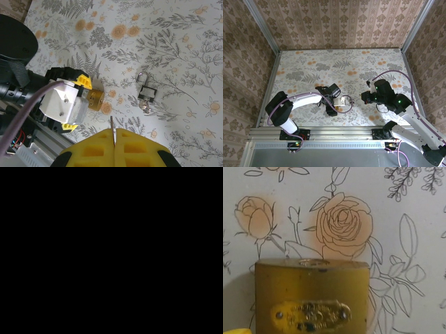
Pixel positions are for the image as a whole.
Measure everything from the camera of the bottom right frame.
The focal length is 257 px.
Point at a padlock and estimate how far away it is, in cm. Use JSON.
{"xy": [311, 315], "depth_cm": 10.4}
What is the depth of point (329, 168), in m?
0.113
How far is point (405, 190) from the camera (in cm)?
11.7
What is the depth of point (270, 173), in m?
0.112
